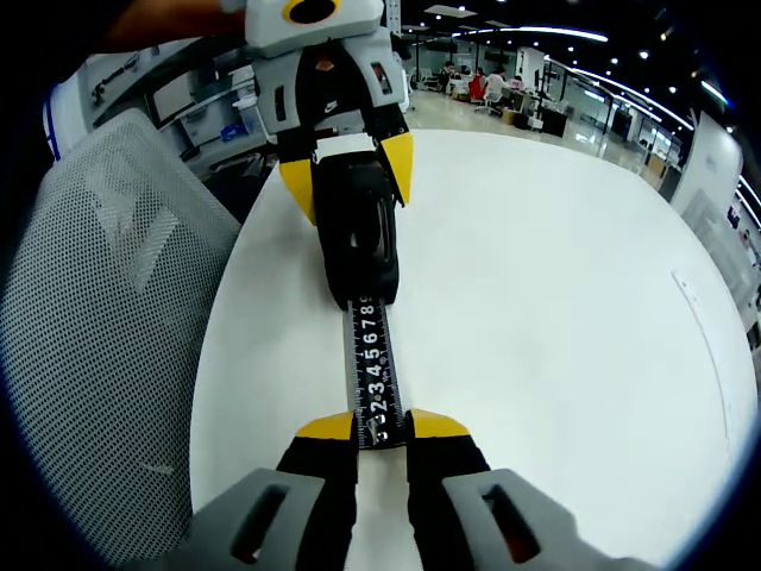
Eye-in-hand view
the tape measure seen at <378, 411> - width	2.1 centimetres
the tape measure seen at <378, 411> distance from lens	11.5 centimetres
